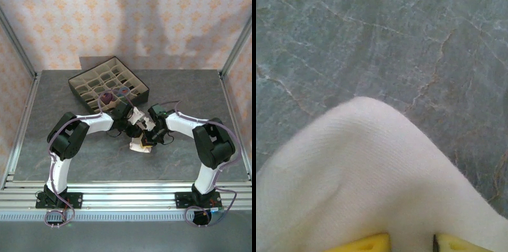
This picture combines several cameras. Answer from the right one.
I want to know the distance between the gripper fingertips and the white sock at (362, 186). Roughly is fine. 3cm
